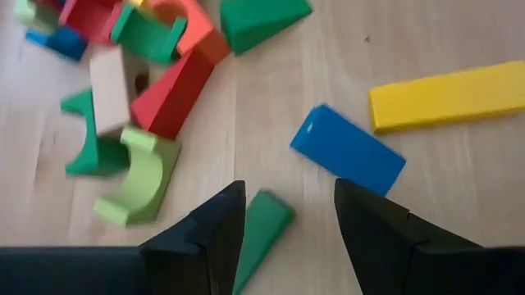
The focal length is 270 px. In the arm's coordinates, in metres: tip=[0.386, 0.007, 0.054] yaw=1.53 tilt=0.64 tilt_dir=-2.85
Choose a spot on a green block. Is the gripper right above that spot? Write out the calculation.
Green block: pixel (262, 230)
Going straight down, the gripper lands at: (303, 203)
Gap right in the image ≈ -0.023 m
Gap up in the image ≈ -0.016 m
Image right, in the arm's axes = (cos(yaw), sin(yaw)) = (cos(1.53), sin(1.53)) = (0.041, 0.999)
Image up, in the arm's axes = (-sin(yaw), cos(yaw)) = (-0.999, 0.041)
Move = gap right × image right + gap up × image up = -0.023 × (0.041, 0.999) + (-0.016) × (-0.999, 0.041) = (0.015, -0.024) m
Goal = tip + move = (0.386, 0.007) + (0.015, -0.024) = (0.401, -0.017) m
Length of the move = √(0.015² + (-0.024)²) = 0.028 m
Lined up (within 0.02 m)? 0.028 ≥ 0.02, so no
